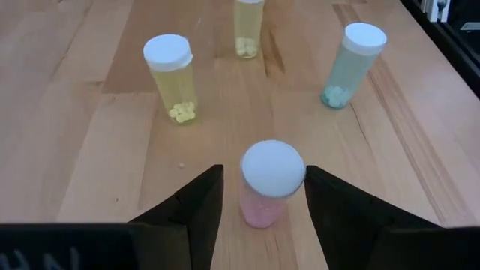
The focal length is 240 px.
> From the camera's view, which side of the small pale bottle at 364,41 faces away from the white round cap at 274,169, right or left, so a sideways reach there won't hit the white round cap at 274,169?
right
> If paint floods the photo upward from the bottom, does the white round cap at 274,169 stay clear of it longer than the small pale bottle at 364,41?
no
> If you traced a finger across the picture starting from its left side, would it hit the white round cap at 274,169 after the small pale bottle at 364,41?
no
